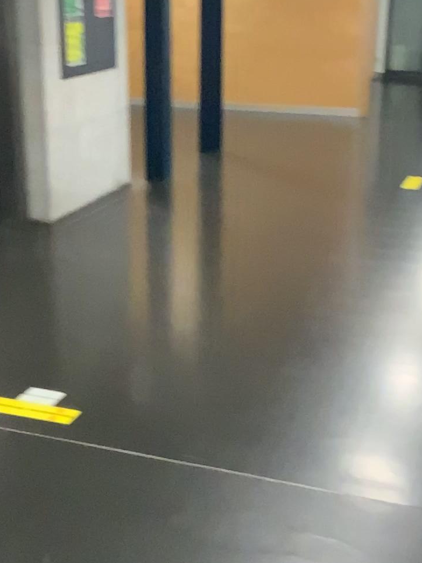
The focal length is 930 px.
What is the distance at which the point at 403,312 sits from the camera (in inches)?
164

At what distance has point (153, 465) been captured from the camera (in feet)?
9.57

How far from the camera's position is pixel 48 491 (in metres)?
2.75

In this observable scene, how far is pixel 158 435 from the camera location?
3.10m

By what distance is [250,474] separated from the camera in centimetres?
288

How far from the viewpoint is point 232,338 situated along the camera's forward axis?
153 inches

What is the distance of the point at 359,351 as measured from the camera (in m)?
3.75

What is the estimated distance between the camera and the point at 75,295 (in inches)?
172
